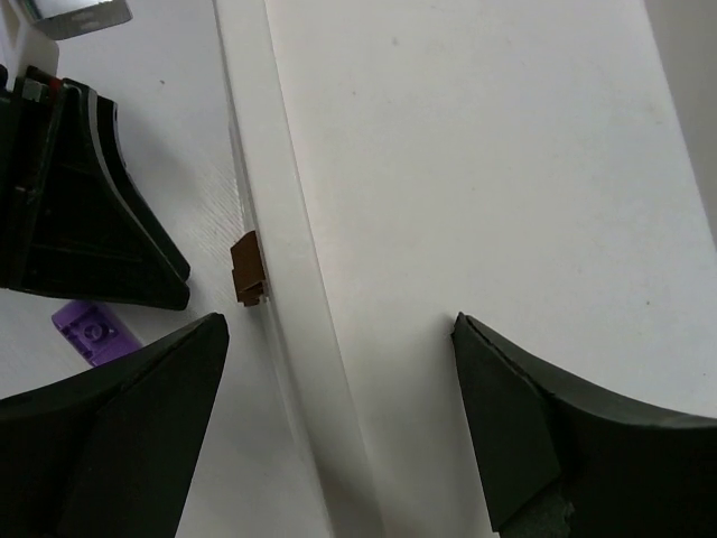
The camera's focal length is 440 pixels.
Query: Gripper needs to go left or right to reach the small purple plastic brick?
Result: Left.
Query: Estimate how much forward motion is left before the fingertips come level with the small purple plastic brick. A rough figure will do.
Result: Approx. 9 cm.
